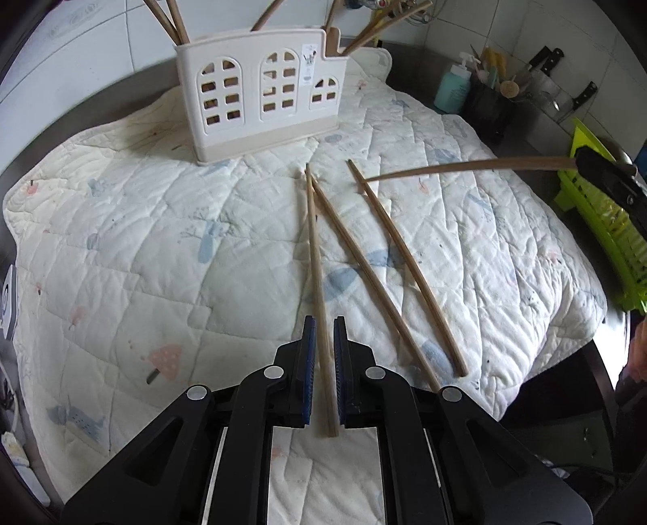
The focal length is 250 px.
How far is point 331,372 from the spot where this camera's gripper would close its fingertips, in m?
0.042

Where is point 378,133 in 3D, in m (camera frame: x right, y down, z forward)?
(0.074, -0.180, 0.312)

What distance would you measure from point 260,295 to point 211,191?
0.407ft

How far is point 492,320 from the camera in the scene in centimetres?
18.0

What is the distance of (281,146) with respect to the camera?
0.269 metres

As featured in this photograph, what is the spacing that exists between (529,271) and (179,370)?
1.127ft

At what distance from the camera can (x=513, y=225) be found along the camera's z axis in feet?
0.811

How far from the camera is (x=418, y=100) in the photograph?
1.476 ft

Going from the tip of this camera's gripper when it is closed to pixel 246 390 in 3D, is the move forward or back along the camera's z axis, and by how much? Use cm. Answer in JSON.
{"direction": "back", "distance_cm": 6.2}

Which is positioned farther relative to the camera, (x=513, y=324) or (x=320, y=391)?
(x=513, y=324)

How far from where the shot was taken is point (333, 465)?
116 mm

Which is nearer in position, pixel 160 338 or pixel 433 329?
pixel 160 338

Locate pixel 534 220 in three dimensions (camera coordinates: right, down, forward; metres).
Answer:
(0.304, -0.059, 0.264)

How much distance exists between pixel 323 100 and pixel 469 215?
0.713ft

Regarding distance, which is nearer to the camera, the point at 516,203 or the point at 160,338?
the point at 160,338

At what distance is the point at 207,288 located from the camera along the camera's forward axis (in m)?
0.169

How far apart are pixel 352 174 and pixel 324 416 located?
0.225 metres

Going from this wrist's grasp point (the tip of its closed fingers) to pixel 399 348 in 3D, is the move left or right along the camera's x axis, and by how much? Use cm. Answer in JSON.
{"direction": "right", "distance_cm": 5.2}

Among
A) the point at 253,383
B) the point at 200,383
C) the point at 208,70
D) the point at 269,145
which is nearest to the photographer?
the point at 253,383

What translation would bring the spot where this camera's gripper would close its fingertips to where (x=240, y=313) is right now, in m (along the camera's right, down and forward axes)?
(-0.058, 0.002, 0.033)

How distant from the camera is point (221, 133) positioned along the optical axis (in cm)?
22.3

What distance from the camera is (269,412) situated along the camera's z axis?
65 mm

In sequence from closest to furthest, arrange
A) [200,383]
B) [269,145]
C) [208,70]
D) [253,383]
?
1. [253,383]
2. [200,383]
3. [208,70]
4. [269,145]

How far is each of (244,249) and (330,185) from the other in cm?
10.6

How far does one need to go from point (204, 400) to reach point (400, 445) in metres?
0.058

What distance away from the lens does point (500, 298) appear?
19.2 centimetres

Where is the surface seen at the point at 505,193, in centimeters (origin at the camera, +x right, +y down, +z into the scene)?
(26.0, -9.8, 28.2)
